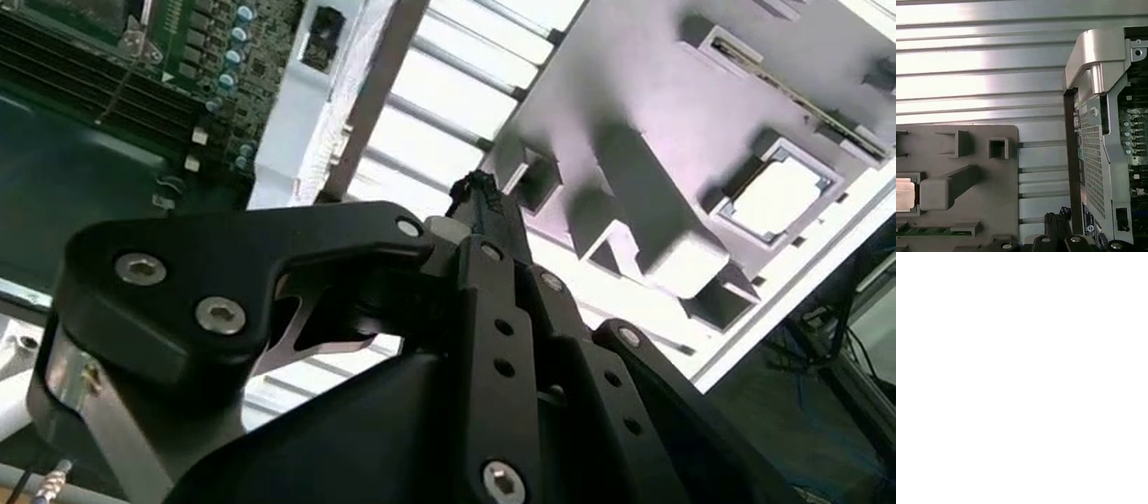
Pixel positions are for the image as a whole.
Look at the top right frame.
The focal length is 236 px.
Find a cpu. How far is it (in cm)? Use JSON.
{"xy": [900, 195], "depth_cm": 34.3}
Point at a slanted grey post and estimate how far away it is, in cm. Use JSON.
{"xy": [951, 185], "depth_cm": 23.2}
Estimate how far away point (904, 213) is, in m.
0.345
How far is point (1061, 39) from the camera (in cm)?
37.6
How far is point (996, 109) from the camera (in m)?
0.372
